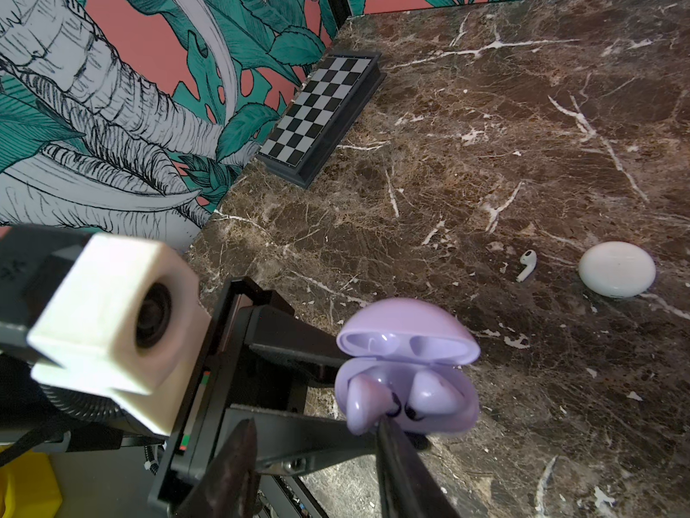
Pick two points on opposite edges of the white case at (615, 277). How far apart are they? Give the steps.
Actual size ≈ 5.0 cm
Opposite edges: (612, 297), (622, 241)
Size in the image = √((622 - 612)² + (297 - 241)²) = 57 px
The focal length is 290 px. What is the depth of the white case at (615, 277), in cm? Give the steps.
Distance from the camera = focal length · actual size / size in the image = 290 · 5.0 / 57 = 25.4 cm
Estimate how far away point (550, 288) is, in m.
0.293
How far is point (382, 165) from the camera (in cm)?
45.3
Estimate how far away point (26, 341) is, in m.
0.066
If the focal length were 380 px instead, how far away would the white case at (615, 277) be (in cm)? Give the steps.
Distance from the camera = focal length · actual size / size in the image = 380 · 5.0 / 57 = 33.3 cm
